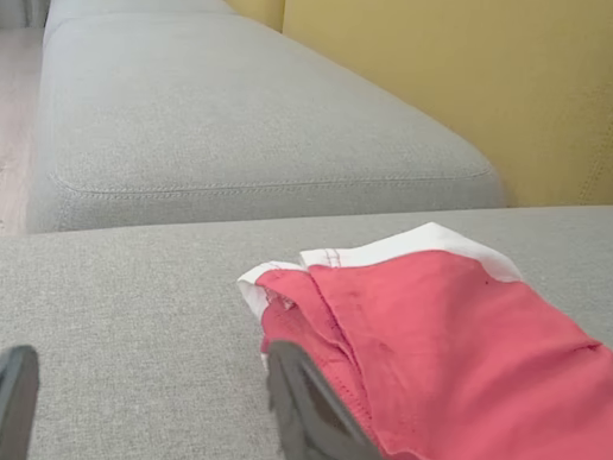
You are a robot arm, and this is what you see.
The spot at pixel column 227, row 172 and the spot at pixel column 195, row 243: which one is nearer to the camera?
The spot at pixel column 195, row 243
Give the depth of the spot at pixel column 412, row 454 relative to the camera.
Approx. 19.4cm
The spot at pixel column 322, row 45 or the spot at pixel column 396, row 383, farther from camera?
The spot at pixel column 322, row 45
Please tell me the depth of the spot at pixel column 1, row 263 as seen from the camera.
Approx. 37.9cm
How far into the scene is the spot at pixel column 229, row 174, counting from the camera?
Approx. 65.1cm
Quick check: how far is the spot at pixel column 322, row 45 from the spot at pixel column 396, row 383?
Approx. 125.9cm
